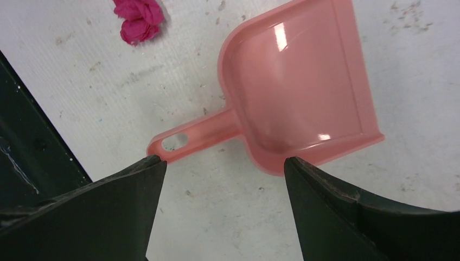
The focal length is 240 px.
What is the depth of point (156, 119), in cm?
23.8
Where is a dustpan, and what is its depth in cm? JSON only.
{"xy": [298, 81], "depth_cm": 21.6}
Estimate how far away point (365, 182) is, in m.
0.249
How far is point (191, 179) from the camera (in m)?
0.260
